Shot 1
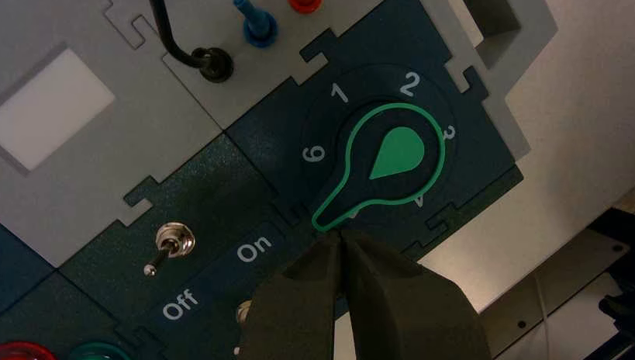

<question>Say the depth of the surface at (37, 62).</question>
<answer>13.0 cm</answer>
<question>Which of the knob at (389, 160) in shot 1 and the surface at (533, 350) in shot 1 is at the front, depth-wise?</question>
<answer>the knob at (389, 160) in shot 1</answer>
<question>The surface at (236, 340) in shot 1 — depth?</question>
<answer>17.0 cm</answer>
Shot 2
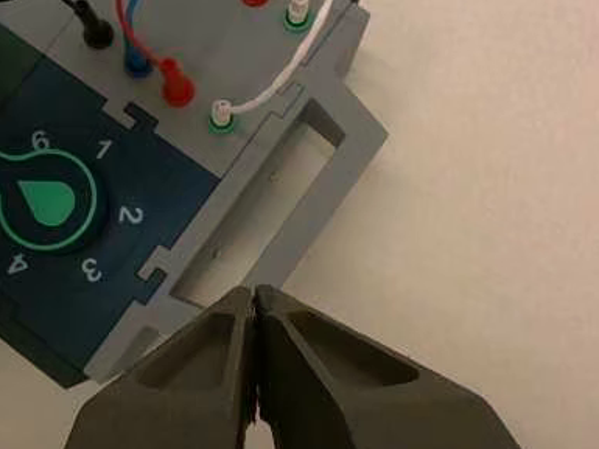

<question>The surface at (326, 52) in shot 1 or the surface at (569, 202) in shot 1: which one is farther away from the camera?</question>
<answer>the surface at (569, 202) in shot 1</answer>
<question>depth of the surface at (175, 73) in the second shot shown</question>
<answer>27.2 cm</answer>
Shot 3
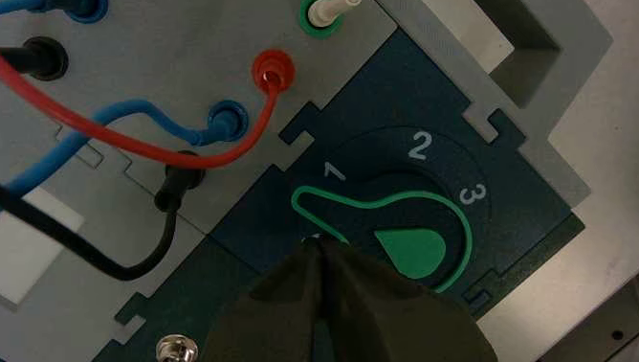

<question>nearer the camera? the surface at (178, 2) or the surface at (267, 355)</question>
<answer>the surface at (267, 355)</answer>
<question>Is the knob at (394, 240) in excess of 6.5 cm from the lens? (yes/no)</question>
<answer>yes</answer>
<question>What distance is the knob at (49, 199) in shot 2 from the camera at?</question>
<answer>25.5 cm</answer>
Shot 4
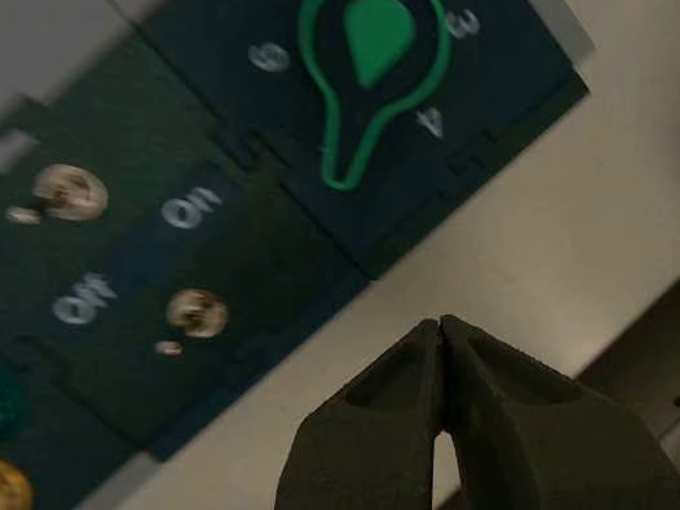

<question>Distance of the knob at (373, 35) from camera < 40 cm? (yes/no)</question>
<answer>yes</answer>
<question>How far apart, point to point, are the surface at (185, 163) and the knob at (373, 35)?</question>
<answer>7.1 cm</answer>
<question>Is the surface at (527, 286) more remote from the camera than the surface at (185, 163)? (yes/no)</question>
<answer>yes</answer>
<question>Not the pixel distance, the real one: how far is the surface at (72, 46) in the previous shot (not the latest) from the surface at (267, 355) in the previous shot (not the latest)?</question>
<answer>11.5 cm</answer>
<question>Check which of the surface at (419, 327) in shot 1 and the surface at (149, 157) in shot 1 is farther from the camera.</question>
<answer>the surface at (149, 157) in shot 1</answer>
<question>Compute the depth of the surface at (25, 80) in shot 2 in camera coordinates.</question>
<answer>28.2 cm</answer>
